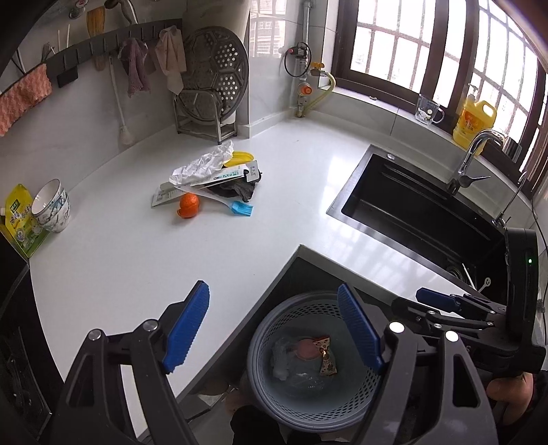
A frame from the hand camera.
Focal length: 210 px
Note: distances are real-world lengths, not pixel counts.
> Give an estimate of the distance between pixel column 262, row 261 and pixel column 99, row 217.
402 millimeters
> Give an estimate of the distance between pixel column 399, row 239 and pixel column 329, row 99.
575 millimeters
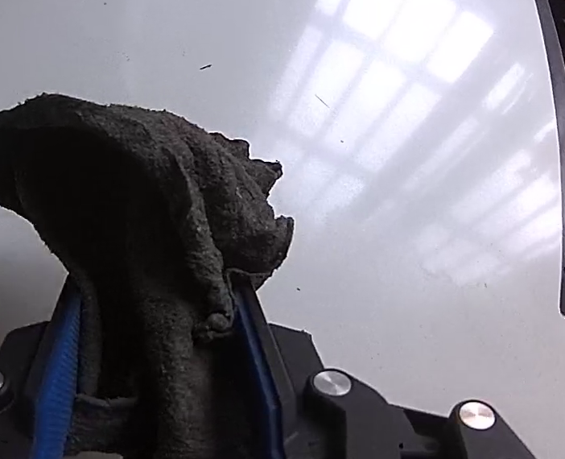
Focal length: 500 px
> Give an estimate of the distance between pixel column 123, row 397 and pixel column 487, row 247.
187 millimeters
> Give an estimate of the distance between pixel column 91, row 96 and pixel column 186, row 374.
140 millimeters
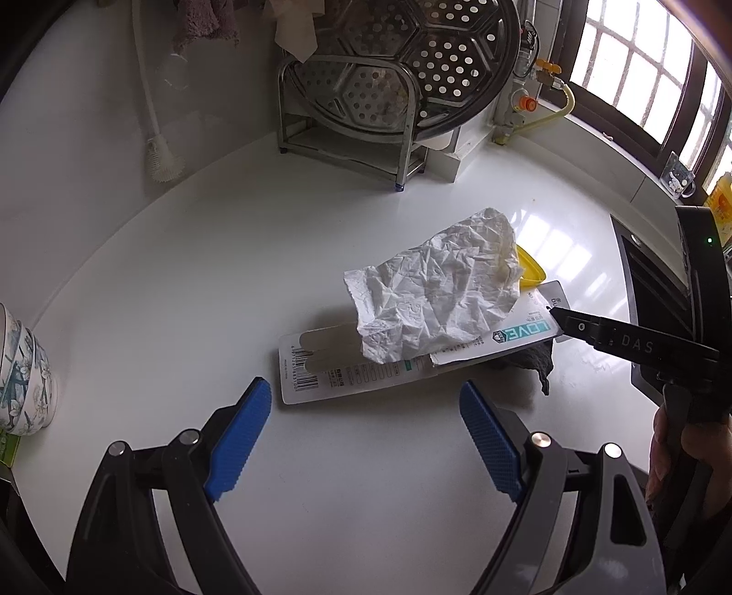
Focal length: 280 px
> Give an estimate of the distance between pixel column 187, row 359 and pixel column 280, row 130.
358 millimeters
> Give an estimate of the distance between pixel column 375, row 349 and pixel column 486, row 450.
89 millimeters
